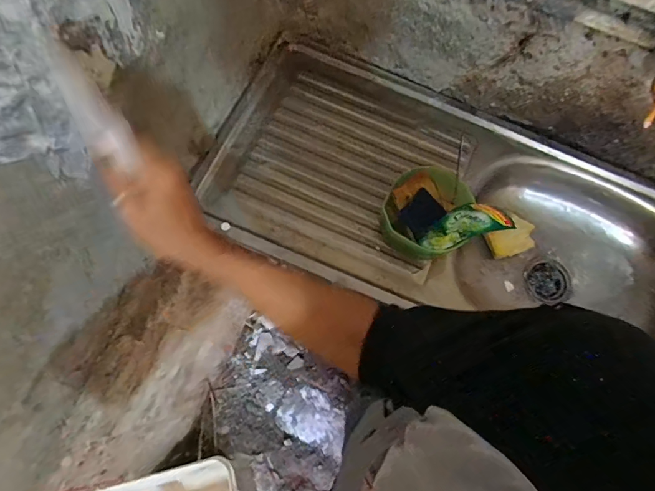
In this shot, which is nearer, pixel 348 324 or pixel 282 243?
pixel 348 324

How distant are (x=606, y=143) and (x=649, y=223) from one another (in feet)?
0.636

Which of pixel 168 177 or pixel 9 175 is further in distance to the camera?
pixel 9 175

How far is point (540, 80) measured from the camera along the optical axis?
0.719 m

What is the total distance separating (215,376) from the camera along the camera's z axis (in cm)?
139.1

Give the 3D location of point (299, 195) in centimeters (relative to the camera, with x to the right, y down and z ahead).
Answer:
(-5.0, -9.4, 78.0)

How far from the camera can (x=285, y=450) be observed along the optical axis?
1417 millimetres

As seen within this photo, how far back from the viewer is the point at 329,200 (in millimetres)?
776

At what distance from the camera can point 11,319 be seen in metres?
0.558

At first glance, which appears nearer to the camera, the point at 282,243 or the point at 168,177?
the point at 168,177

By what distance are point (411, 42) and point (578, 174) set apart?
0.428 m

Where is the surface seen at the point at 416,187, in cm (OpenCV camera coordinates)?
(15.3, -10.0, 69.7)

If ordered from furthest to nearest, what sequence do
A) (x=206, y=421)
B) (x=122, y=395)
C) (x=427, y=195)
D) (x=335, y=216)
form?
(x=206, y=421) > (x=122, y=395) > (x=335, y=216) > (x=427, y=195)

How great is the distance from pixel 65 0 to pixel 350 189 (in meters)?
0.479

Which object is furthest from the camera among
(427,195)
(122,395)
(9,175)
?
(122,395)

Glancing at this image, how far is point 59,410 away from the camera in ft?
2.442

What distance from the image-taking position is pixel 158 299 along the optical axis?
32.84 inches

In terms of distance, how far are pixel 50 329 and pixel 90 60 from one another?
38.3 centimetres

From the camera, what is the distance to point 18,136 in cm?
46.1

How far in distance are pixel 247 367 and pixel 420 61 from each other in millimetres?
1132

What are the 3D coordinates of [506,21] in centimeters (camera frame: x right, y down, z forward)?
(29.7, -37.0, 66.3)

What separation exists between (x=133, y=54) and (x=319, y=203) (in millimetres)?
363

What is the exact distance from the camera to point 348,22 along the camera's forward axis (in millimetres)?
812
